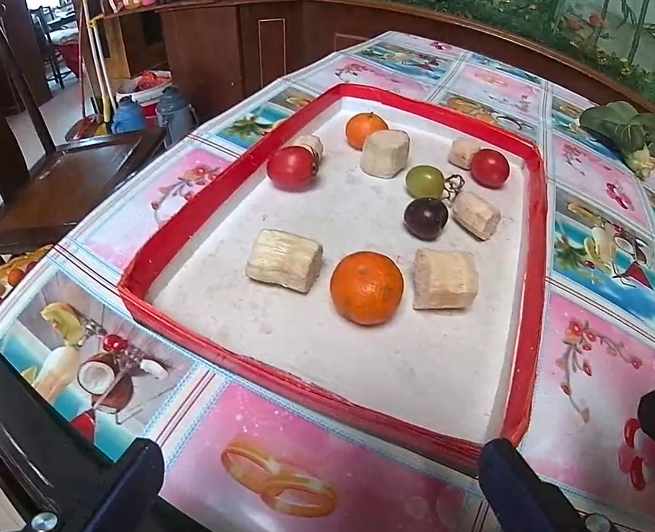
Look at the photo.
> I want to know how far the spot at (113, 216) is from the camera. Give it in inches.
Approx. 9.2 inches
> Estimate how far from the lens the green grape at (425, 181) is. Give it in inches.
Approx. 10.0 inches
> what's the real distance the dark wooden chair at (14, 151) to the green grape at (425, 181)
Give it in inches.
Approx. 37.7 inches
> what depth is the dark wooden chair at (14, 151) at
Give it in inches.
Approx. 26.5 inches
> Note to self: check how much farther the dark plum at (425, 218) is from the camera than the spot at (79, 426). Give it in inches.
Approx. 3.1 inches
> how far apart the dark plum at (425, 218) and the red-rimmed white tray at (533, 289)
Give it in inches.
Approx. 3.0 inches
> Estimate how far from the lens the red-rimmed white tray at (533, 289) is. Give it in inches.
Approx. 7.6 inches
